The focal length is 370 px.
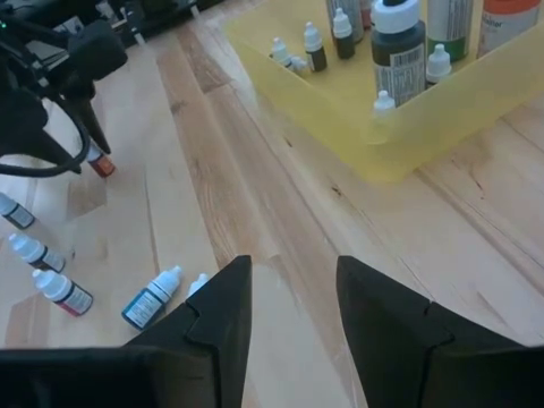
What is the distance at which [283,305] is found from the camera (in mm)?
228

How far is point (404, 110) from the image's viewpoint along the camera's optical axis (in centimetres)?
21.8

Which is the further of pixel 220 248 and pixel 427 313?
pixel 220 248

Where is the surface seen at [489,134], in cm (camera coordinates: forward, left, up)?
(27.0, -15.7, 5.0)

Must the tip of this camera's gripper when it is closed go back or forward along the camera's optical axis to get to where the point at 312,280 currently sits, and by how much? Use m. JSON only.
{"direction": "forward", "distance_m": 0.124}

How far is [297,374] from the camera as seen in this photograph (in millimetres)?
198

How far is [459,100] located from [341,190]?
96mm

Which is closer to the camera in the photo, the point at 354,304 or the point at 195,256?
the point at 354,304

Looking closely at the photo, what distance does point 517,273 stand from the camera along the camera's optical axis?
0.200 m

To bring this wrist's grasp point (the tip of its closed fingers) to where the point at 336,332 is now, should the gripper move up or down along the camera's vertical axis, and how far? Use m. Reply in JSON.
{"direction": "down", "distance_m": 0.053}

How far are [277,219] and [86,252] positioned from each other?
0.565 ft

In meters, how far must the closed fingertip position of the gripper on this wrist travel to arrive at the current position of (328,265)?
0.132

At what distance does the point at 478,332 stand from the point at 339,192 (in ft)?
0.707

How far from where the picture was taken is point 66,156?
355 millimetres

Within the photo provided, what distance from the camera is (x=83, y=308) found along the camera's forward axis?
0.266m

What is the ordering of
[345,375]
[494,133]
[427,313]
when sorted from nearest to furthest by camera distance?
[427,313]
[345,375]
[494,133]

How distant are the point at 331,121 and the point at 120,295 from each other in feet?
0.652

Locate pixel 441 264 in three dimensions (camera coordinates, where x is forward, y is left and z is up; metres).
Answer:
(0.216, -0.098, -0.035)

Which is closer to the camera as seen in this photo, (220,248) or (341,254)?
(341,254)

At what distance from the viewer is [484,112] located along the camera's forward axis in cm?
26.1

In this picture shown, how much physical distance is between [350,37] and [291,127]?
122mm

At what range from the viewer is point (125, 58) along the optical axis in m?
0.303

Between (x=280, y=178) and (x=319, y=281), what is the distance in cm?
10.2

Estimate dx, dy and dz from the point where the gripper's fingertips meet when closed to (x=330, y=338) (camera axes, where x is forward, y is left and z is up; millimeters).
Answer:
(96, -25, -56)

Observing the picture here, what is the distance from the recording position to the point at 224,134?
0.371 m

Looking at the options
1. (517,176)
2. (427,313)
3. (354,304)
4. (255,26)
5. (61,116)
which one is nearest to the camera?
(427,313)

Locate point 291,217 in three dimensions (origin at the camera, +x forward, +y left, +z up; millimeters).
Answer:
(273, -14, -10)
